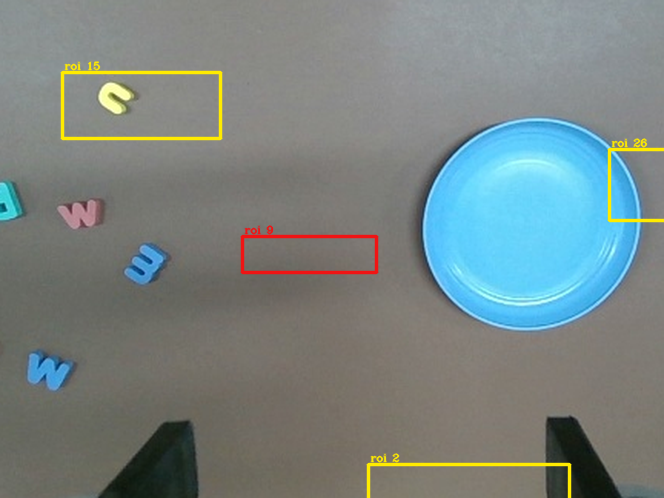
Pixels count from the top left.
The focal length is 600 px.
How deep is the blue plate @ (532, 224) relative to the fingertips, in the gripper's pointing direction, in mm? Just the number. 394
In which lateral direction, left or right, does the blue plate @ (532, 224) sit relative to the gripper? right
